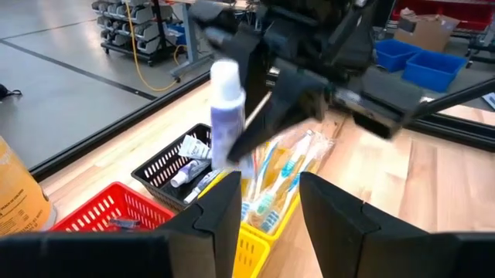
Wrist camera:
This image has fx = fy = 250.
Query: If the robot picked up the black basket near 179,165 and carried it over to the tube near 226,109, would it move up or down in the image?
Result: up
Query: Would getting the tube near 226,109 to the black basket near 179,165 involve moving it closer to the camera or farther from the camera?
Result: farther
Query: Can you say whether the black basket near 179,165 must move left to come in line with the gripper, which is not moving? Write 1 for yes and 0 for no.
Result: 0
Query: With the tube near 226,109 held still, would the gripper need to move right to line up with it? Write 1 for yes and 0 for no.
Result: 0
